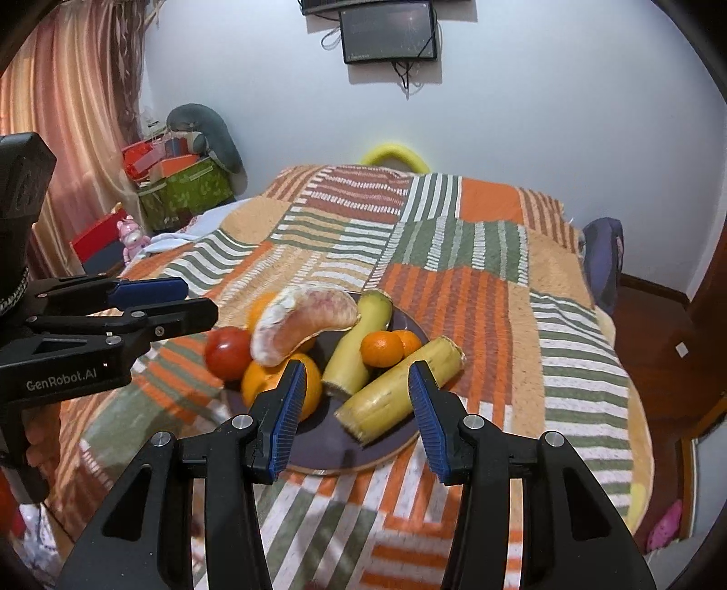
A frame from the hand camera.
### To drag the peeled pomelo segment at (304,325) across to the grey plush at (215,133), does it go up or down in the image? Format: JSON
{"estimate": "up"}

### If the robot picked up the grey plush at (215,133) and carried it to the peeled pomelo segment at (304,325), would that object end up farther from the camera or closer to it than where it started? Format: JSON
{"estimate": "closer"}

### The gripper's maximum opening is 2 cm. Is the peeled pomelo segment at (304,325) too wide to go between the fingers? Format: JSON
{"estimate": true}

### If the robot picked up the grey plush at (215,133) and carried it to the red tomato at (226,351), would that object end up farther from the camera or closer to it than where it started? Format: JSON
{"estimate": "closer"}

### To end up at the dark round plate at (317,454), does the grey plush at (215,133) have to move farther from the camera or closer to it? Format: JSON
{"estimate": "closer"}

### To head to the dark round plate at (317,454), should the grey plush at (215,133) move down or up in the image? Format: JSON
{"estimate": "down"}

